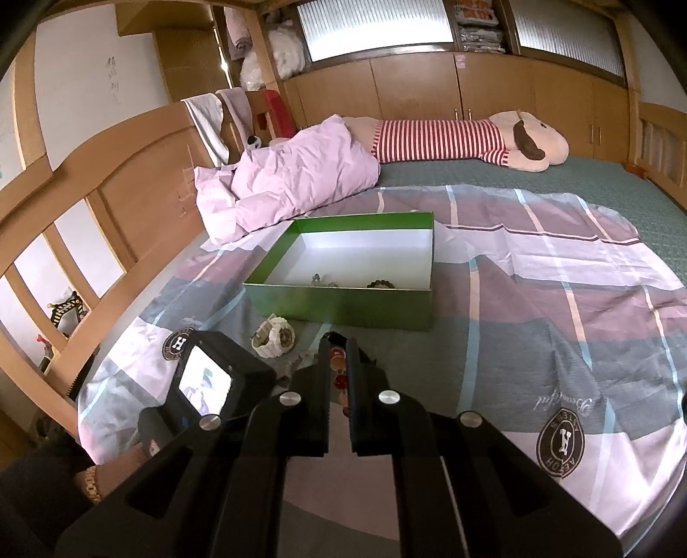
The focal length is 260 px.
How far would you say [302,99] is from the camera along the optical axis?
3.543 feet

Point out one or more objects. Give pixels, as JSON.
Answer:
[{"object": "beaded bracelet", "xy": [338, 365]}]

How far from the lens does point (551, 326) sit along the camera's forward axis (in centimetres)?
25.5

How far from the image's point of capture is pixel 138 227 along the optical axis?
0.531 m

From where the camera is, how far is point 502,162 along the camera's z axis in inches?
28.91

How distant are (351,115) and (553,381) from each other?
1262 millimetres

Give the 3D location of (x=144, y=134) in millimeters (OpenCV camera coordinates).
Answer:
(-527, -391, 486)

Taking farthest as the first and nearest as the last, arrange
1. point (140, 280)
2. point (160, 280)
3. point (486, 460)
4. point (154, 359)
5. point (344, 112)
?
point (344, 112) > point (160, 280) > point (140, 280) > point (154, 359) > point (486, 460)

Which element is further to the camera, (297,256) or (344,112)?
(344,112)

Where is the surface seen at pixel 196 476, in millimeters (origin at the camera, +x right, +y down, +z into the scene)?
(-33, 46, 42)

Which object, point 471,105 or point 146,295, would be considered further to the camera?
point 471,105

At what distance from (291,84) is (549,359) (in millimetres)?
1419

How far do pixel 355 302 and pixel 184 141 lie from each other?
2.427 feet

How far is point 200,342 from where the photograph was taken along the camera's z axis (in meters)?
0.180

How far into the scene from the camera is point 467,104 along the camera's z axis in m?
0.878

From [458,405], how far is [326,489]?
0.538 ft

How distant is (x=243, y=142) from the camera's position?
85.7 cm

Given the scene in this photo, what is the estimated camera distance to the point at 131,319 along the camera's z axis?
1.645 ft
